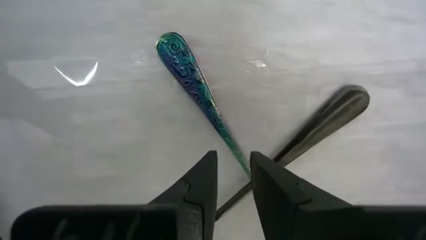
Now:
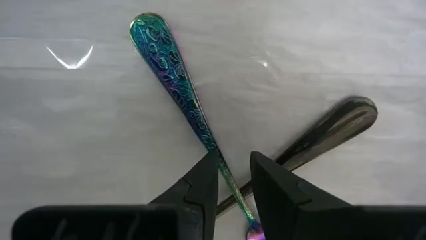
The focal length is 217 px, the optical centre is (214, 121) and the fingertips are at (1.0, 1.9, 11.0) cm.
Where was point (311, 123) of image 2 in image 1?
[313, 112]
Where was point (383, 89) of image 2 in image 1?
[373, 77]
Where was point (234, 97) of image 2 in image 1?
[246, 95]
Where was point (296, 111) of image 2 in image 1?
[298, 103]
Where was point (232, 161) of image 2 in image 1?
[246, 150]
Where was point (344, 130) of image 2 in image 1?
[342, 116]
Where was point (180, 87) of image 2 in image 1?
[199, 90]
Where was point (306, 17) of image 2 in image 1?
[301, 22]
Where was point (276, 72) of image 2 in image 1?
[279, 72]
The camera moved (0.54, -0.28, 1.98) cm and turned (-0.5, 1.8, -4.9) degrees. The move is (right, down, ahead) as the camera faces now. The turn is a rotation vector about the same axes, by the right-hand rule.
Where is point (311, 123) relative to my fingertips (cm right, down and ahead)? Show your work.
In image 1: (313, 112)
Lens distortion: small
Without the rotation = (313, 112) rotated by (0.5, -1.8, 4.9) degrees = (305, 118)
Parallax in x = 305 - 311 = -6 px, too small to triangulate
Depth by eye ≈ 10.9 cm
Right of the camera = (x - centre x) * depth / focal length = (311 - 214) * 10.9 / 217 = 4.9 cm
Down from the camera = (y - centre y) * depth / focal length = (123 - 121) * 10.9 / 217 = 0.1 cm
Offset = (right, down, depth) - fingertips = (4.9, 0.1, 10.9) - (1.0, 1.9, 11.0) = (3.9, -1.8, -0.1) cm
Between the fingers? maybe
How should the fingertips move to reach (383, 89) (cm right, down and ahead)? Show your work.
In image 1: (373, 77)
Lens distortion: small
Without the rotation = (373, 77) rotated by (0.5, -1.8, 4.9) degrees = (366, 89)
Parallax in x = 366 - 383 = -17 px
Pixels from centre = 366 - 214 = 152 px
Depth = (focal length * move right - pixels from centre * move ahead) / parallax = (217 * 0.54 - 152 * 1.98) / (-17) = (117.18 - 300.96) / (-17) = -183.78 / (-17) = 10.8 cm
Right of the camera = (x - centre x) * depth / focal length = (383 - 214) * 10.8 / 217 = 8.4 cm
Down from the camera = (y - centre y) * depth / focal length = (89 - 121) * 10.8 / 217 = -1.6 cm
Offset = (right, down, depth) - fingertips = (8.4, -1.6, 10.8) - (1.0, 1.9, 11.0) = (7.4, -3.5, -0.2) cm
Between the fingers? no
